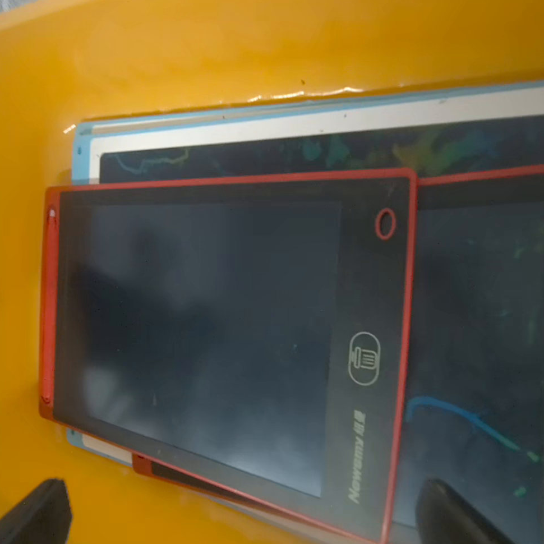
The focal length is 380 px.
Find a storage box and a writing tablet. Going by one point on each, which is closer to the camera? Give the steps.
Storage box: pixel (257, 37), depth ≈ 15.3 cm
Writing tablet: pixel (227, 346), depth ≈ 18.1 cm
Depths: 15.3 < 18.1
Answer: storage box
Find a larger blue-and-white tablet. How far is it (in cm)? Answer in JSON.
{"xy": [345, 134], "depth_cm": 15.8}
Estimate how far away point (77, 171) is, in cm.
23.0
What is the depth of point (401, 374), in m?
0.148
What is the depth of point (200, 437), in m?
0.189
